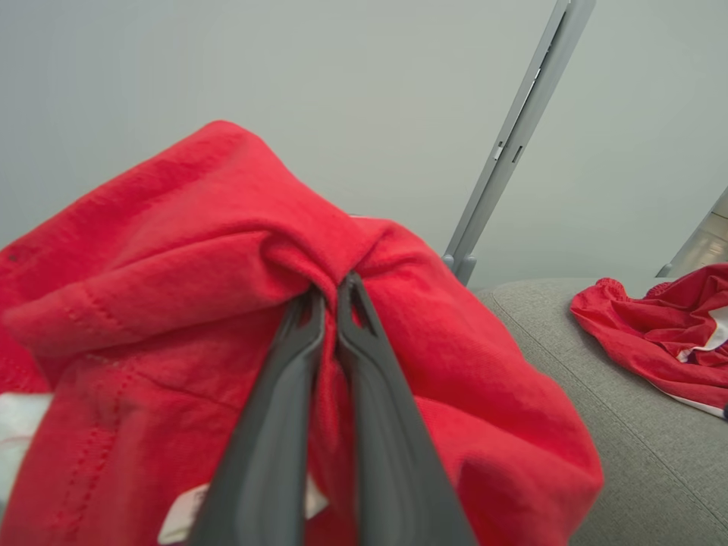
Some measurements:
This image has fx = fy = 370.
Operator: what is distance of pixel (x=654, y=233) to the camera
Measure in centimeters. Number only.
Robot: 119.0
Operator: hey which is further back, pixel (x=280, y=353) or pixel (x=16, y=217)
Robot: pixel (x=16, y=217)
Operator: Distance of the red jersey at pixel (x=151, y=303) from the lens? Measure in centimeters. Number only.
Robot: 8.1
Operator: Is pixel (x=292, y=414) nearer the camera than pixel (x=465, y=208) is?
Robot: Yes
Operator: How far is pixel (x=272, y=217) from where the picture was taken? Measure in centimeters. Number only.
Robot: 8.5
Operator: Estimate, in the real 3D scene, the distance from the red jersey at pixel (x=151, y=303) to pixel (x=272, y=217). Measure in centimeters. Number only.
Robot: 3.5
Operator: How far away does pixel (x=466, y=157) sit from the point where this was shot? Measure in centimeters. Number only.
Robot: 71.9
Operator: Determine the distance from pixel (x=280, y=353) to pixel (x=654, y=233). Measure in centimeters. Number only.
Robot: 143.3
